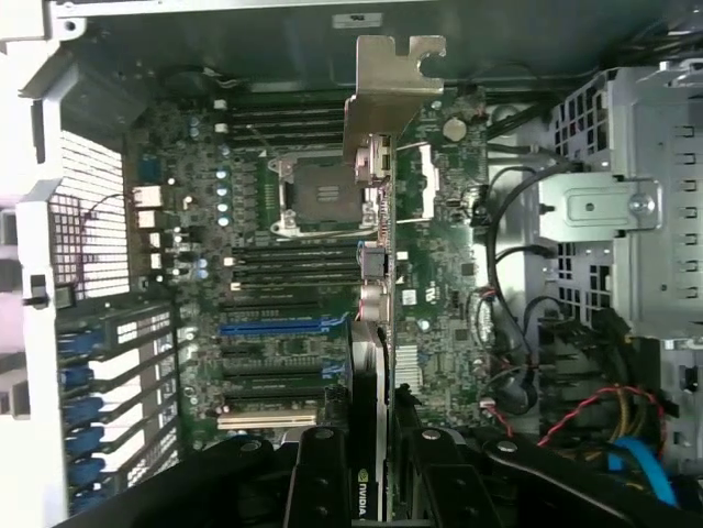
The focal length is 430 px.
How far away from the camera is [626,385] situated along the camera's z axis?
30.4cm

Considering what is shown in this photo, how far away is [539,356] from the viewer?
345 mm

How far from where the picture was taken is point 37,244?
236mm

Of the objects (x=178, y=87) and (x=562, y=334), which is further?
(x=178, y=87)

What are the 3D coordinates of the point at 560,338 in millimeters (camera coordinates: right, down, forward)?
(155, 51, 317)

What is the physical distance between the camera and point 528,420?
37.8 centimetres

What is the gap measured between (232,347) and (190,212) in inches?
4.93

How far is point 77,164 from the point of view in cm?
28.6

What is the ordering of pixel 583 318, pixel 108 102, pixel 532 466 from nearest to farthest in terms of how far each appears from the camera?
pixel 532 466
pixel 108 102
pixel 583 318

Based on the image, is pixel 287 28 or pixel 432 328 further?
pixel 432 328

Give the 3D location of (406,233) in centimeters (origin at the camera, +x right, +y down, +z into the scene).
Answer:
(5.0, -3.1, 38.4)

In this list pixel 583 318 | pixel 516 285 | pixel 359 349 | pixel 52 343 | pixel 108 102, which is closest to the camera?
pixel 359 349

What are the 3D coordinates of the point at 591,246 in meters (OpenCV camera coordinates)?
(0.188, -0.017, 0.335)

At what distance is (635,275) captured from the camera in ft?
1.00

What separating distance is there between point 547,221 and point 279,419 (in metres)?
0.27

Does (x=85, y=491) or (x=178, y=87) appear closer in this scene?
(x=85, y=491)

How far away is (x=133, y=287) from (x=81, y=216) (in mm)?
83

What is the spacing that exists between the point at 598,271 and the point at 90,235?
371mm

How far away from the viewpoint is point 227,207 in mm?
382

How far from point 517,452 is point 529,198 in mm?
342

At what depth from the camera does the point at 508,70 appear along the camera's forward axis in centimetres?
35.8

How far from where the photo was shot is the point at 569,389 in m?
0.32

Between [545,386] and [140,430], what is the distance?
1.017 feet
